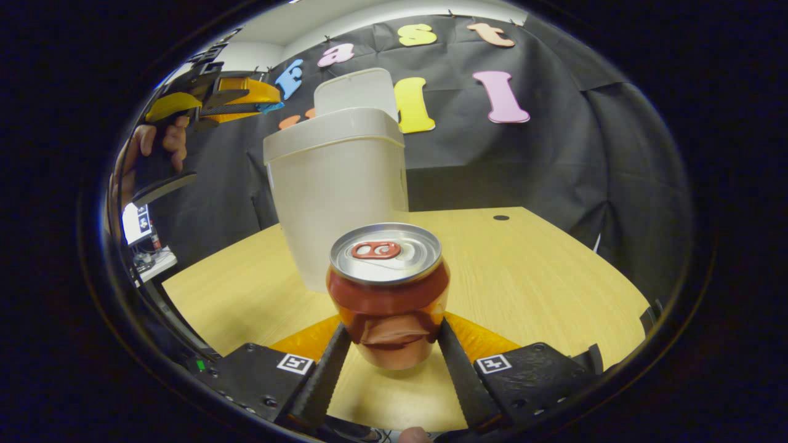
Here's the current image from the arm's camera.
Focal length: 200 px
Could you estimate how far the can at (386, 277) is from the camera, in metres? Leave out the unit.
0.075
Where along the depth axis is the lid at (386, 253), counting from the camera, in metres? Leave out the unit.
0.089
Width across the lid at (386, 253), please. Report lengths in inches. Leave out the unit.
2.0
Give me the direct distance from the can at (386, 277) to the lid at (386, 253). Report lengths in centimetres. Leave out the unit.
1.6
